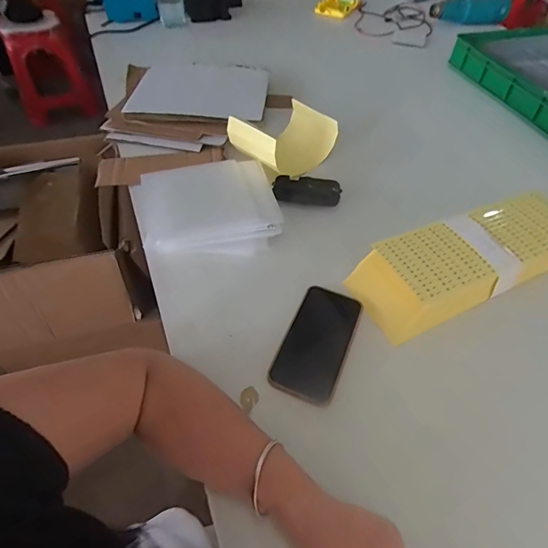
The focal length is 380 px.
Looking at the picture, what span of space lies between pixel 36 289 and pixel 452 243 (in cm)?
72.3

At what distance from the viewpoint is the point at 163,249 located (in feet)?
1.715

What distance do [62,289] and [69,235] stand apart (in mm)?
114

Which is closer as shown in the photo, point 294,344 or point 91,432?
point 91,432

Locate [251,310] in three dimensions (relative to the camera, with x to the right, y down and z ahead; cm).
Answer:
(-2.9, 4.8, 49.7)

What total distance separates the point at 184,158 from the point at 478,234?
1.686 feet

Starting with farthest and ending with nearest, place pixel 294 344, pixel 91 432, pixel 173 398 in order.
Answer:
1. pixel 294 344
2. pixel 173 398
3. pixel 91 432

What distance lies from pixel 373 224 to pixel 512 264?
202 millimetres

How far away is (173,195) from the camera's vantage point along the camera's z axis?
23.46 inches

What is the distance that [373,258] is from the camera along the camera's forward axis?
52.6 cm

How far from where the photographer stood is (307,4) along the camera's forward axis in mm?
1201

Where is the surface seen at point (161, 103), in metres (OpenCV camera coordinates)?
(-0.250, -0.378, 0.836)

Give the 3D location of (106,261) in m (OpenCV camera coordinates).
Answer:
(-0.317, -0.023, 0.713)

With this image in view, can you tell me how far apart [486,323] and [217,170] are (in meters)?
0.534

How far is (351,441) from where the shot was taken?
0.413 meters

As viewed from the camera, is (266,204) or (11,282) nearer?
(266,204)

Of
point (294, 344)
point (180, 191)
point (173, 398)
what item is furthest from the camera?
point (180, 191)

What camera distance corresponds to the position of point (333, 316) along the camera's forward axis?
483 mm

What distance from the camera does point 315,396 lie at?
0.424 meters

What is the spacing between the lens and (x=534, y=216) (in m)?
0.541

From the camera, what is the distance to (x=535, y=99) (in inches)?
30.76

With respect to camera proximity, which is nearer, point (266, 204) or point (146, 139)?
point (266, 204)

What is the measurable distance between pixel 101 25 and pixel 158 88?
0.572 meters
